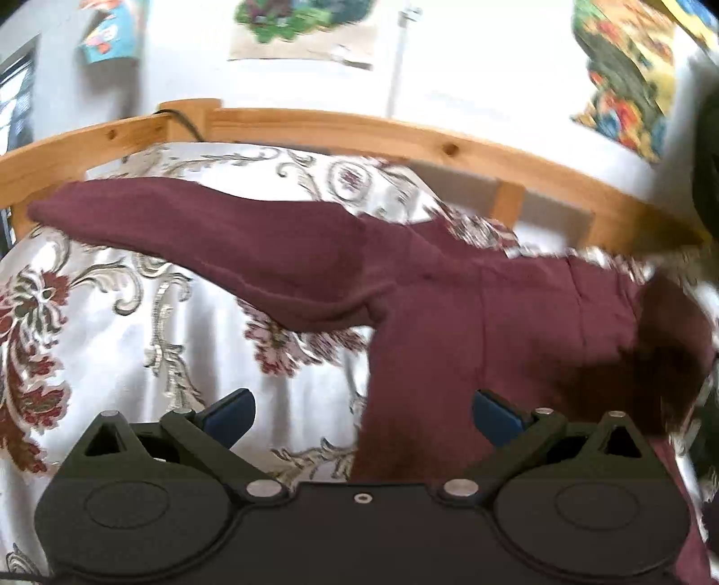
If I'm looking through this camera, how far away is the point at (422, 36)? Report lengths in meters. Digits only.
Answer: 0.39
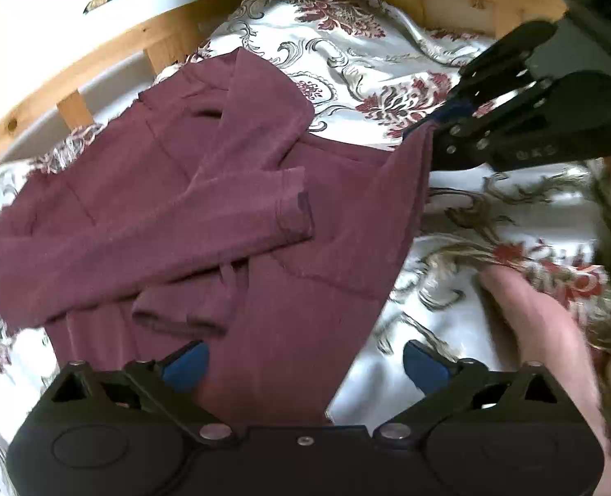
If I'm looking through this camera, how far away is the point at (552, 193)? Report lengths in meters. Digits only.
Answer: 0.19
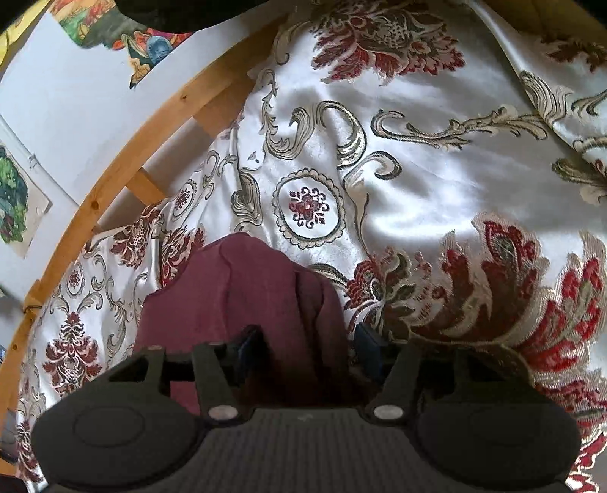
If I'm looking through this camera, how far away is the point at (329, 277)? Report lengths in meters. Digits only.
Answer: 0.19
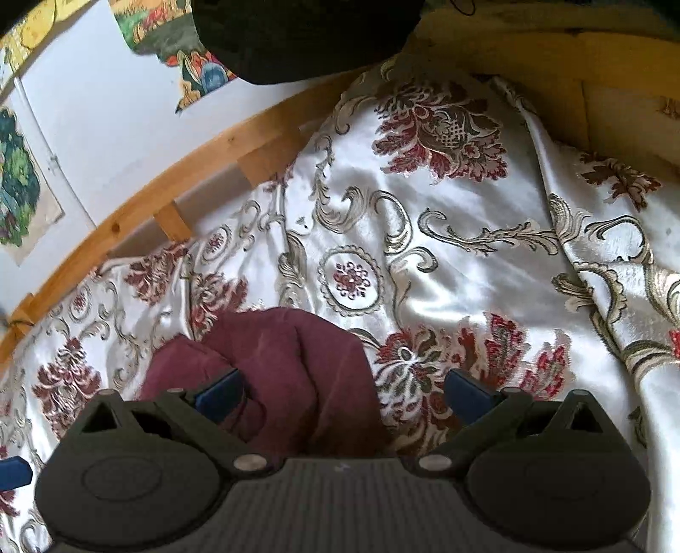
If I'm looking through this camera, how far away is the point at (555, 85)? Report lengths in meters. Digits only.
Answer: 0.22
